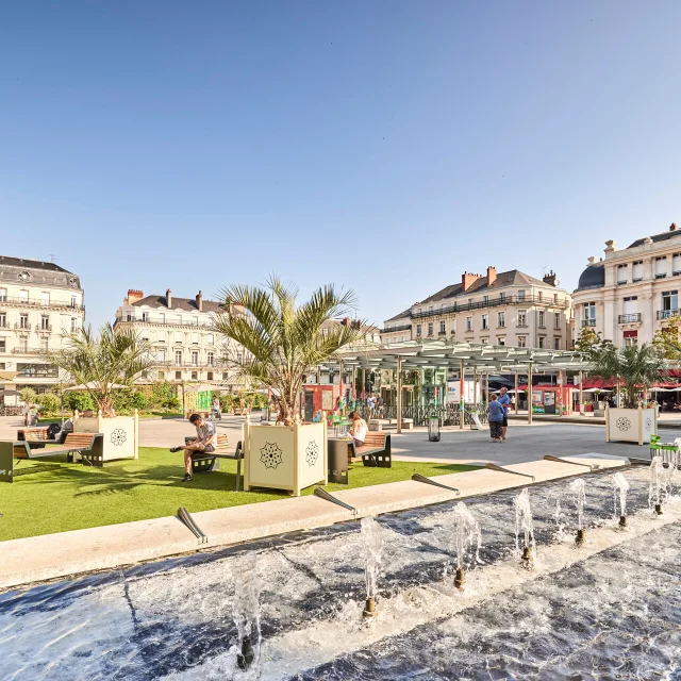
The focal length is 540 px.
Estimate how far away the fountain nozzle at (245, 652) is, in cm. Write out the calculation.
Opposite edges: (249, 636), (240, 669)
Actual span ≈ 22.5 cm
Span in pixels = √((249 - 240)² + (669 - 636)²) = 34 px
Distance = focal length · actual span / span in pixels = 540 · 22.5 / 34 = 357.4 cm
